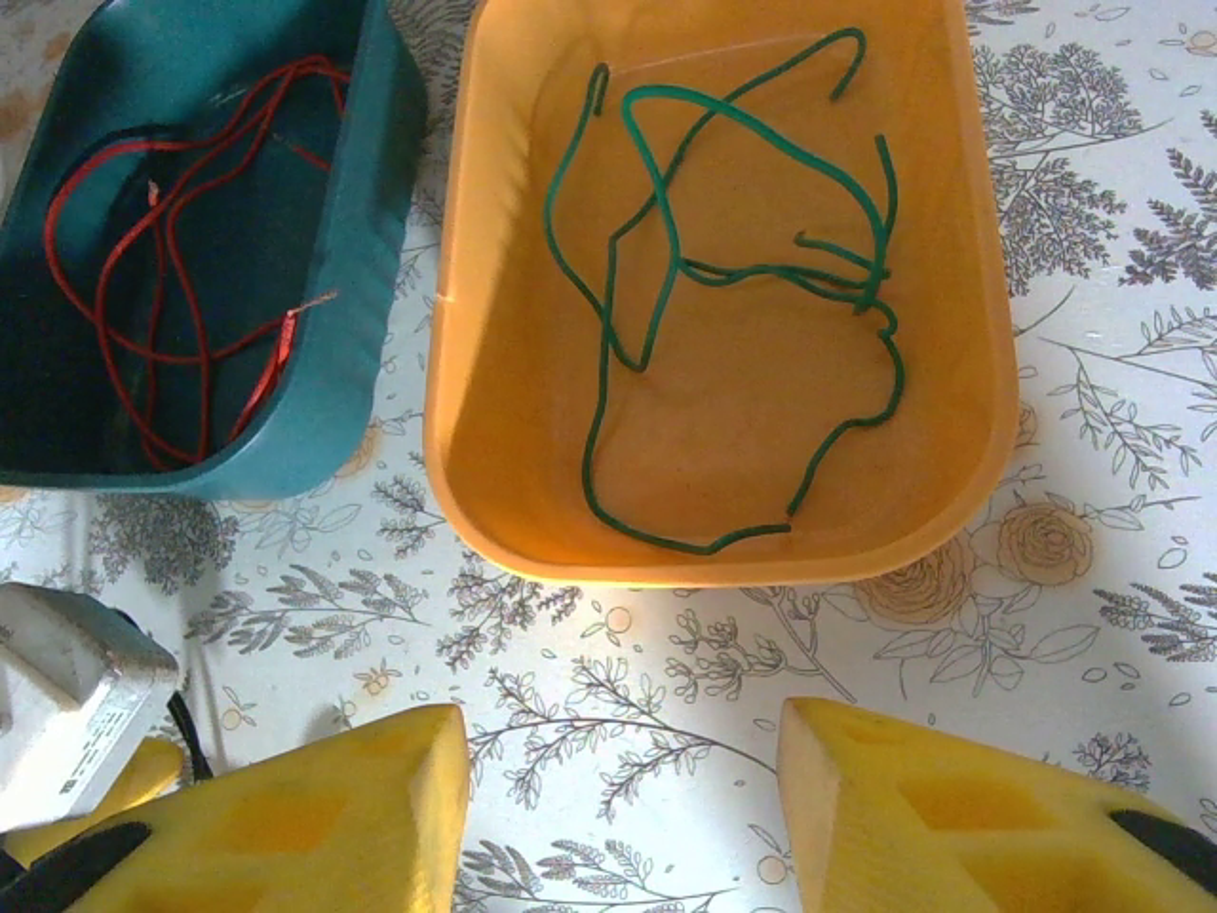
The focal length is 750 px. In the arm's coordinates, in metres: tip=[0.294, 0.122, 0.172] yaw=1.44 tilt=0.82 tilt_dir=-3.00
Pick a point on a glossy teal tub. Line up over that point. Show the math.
Glossy teal tub: at (289, 238)
Going straight down, the gripper lands at: (757, 728)
Gap right in the image ~ -0.197 m
Gap up in the image ~ 0.219 m
Image right, in the arm's axes = (cos(yaw), sin(yaw)) = (cos(1.44), sin(1.44)) = (0.130, 0.991)
Image up, in the arm's axes = (-sin(yaw), cos(yaw)) = (-0.991, 0.130)
Move = gap right * image right + gap up * image up = -0.197 * (0.130, 0.991) + 0.219 * (-0.991, 0.130) = (-0.243, -0.167) m
New position = tip + move = (0.294, 0.122) + (-0.243, -0.167) = (0.051, -0.045) m
Distance to move = sqrt((-0.243)**2 + (-0.167)**2) = 0.295 m
Lined up to begin with (within 0.02 m)? 0.295 >= 0.02, so no
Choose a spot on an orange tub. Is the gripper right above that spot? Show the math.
Orange tub: at (712, 436)
Going straight down, the gripper lands at: (757, 728)
Gap right in the image ~ -0.007 m
Gap up in the image ~ 0.098 m
Image right, in the arm's axes = (cos(yaw), sin(yaw)) = (cos(1.44), sin(1.44)) = (0.130, 0.991)
Image up, in the arm's axes = (-sin(yaw), cos(yaw)) = (-0.991, 0.130)
Move = gap right * image right + gap up * image up = -0.007 * (0.130, 0.991) + 0.098 * (-0.991, 0.130) = (-0.098, 0.006) m
New position = tip + move = (0.294, 0.122) + (-0.098, 0.006) = (0.196, 0.128) m
Distance to move = sqrt((-0.098)**2 + 0.006**2) = 0.098 m
Lined up (within 0.02 m)? 0.098 >= 0.02, so no
